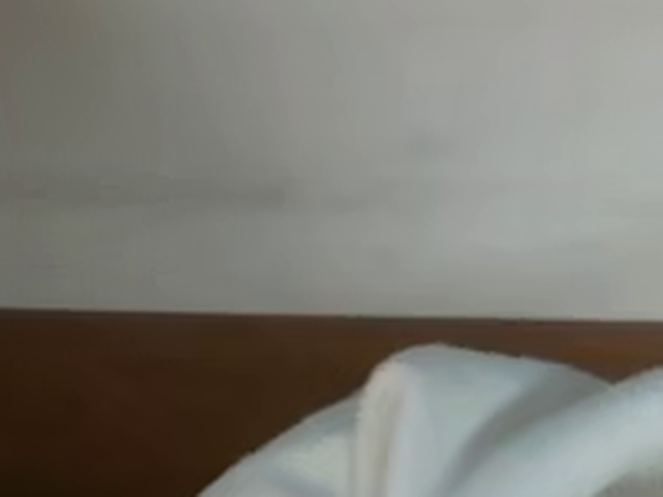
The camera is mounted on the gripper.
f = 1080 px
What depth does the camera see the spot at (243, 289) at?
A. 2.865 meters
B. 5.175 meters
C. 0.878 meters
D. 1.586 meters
C
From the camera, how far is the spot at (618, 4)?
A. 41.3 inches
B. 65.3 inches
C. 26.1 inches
C
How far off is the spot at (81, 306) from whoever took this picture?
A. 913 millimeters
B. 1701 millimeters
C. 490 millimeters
A
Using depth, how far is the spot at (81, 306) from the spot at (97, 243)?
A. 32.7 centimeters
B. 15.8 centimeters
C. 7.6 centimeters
C
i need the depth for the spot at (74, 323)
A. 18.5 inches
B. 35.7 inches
B
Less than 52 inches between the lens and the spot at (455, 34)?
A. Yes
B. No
A
